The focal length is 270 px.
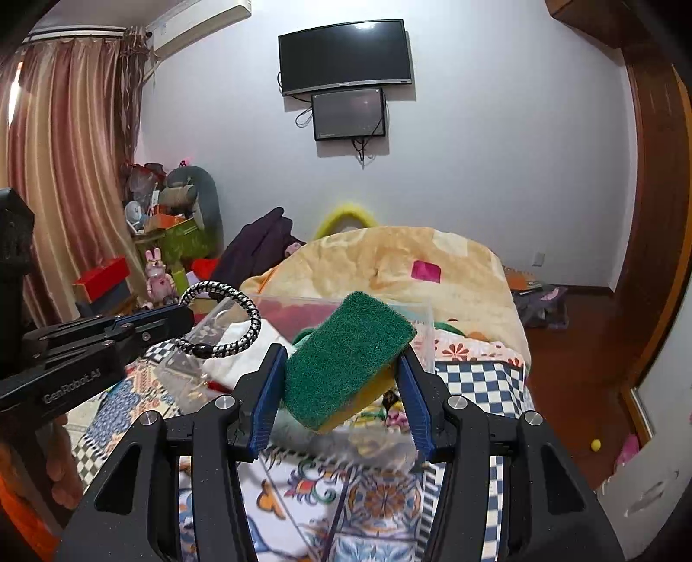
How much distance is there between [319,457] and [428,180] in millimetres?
1496

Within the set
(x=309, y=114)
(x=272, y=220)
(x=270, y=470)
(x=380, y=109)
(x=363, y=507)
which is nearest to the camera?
(x=363, y=507)

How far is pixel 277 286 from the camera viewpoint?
76.3 cm

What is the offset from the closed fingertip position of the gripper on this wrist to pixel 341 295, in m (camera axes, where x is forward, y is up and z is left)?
(0.587, 0.014, -0.009)

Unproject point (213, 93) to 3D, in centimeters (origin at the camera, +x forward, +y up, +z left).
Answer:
(131.2, 131.6, 84.7)

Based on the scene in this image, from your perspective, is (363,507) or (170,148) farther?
(170,148)

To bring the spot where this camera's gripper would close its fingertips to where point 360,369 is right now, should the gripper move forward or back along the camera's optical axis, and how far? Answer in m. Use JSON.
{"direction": "back", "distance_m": 0.026}

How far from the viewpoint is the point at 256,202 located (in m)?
1.654

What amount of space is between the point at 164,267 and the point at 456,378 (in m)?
1.177

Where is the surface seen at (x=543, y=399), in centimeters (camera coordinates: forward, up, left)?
(82.7, -48.6, -89.3)

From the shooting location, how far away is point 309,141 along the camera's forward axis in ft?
4.611

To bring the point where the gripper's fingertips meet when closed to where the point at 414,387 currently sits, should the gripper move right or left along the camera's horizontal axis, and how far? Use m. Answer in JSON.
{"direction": "right", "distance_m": 0.026}

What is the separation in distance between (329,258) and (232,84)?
4.810 feet

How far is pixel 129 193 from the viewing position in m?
1.504

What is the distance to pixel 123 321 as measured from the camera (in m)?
0.122

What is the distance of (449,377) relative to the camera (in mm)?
274

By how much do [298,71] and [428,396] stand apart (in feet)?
5.437

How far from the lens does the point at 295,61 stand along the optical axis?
1.105 metres

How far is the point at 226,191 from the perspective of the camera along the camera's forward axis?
1651 mm

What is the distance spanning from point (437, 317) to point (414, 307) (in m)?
0.318

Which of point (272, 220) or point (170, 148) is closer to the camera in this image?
point (272, 220)

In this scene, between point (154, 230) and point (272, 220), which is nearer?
point (272, 220)

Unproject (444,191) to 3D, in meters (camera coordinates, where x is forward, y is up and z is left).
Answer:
(1.390, 0.550, -0.613)

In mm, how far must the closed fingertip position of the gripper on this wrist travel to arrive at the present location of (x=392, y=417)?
118

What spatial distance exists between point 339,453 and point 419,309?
0.167 meters

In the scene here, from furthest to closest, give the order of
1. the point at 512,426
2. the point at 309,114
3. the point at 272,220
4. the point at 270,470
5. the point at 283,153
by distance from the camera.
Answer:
1. the point at 283,153
2. the point at 309,114
3. the point at 272,220
4. the point at 270,470
5. the point at 512,426

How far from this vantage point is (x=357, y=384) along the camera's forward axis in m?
0.101
